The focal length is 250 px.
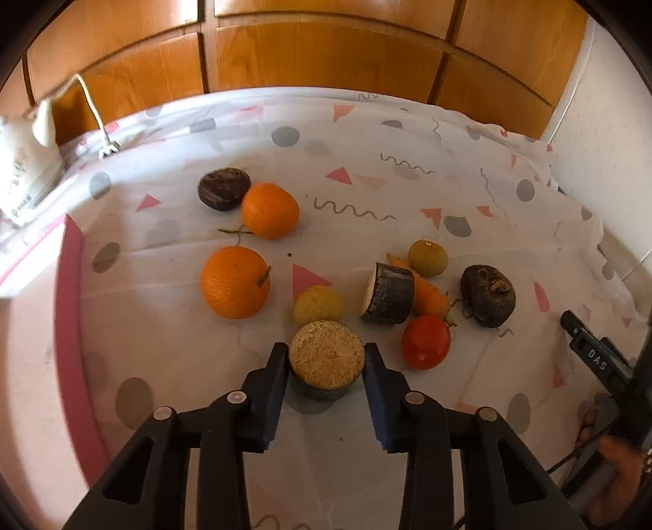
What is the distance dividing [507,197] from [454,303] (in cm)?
20.0

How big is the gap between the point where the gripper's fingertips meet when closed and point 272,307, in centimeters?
3.8

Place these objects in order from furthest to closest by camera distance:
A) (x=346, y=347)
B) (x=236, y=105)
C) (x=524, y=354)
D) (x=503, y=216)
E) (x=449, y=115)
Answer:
(x=449, y=115) > (x=236, y=105) > (x=503, y=216) > (x=524, y=354) > (x=346, y=347)

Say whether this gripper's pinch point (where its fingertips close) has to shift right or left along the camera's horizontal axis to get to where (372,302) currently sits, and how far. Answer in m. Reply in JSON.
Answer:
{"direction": "right", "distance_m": 0.025}

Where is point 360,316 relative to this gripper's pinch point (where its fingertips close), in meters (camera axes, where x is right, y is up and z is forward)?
(0.021, 0.016, 0.015)

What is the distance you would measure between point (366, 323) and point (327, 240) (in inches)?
2.58

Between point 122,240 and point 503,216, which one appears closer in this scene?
point 122,240

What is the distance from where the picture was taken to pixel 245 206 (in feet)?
0.492

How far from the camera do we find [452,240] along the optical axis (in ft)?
0.623

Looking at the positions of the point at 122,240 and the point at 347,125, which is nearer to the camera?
the point at 122,240

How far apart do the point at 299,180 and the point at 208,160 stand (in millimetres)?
101

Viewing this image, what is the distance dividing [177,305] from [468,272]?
0.636 feet

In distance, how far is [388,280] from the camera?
128 millimetres

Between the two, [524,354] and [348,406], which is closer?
[348,406]

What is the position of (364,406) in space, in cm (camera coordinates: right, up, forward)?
(2.1, -6.3, 11.8)

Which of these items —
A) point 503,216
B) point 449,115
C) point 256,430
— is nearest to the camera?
point 256,430

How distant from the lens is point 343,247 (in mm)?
173

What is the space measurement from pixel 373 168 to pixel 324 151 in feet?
0.178

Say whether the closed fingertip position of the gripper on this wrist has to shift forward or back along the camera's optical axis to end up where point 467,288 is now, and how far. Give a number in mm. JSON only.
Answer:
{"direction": "forward", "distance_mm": 23}

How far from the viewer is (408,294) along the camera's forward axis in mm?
128

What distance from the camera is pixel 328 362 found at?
0.105 meters

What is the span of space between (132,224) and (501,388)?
1.004 ft

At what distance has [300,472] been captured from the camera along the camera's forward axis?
0.095m

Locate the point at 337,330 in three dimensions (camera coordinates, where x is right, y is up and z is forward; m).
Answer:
(0.006, -0.021, 0.114)

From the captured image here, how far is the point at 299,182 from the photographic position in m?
0.207

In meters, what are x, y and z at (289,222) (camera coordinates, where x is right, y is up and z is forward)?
(-0.022, 0.040, 0.158)

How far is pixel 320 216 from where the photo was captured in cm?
18.7
